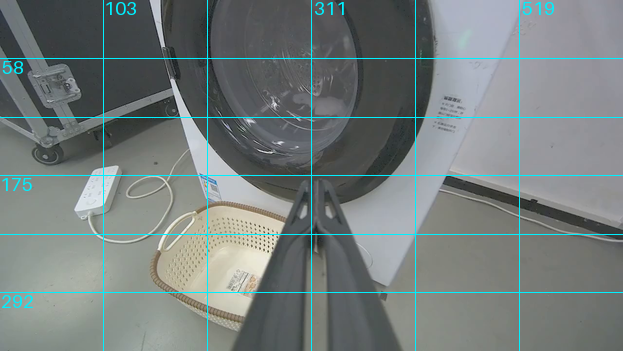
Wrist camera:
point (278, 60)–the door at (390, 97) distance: 238 mm
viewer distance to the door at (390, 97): 295 mm
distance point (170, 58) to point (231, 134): 186 mm
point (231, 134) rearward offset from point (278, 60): 71 mm
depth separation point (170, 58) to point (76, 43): 333 mm
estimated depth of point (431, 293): 601 mm
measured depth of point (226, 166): 628 mm
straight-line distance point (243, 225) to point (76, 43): 894 mm
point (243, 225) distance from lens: 635 mm
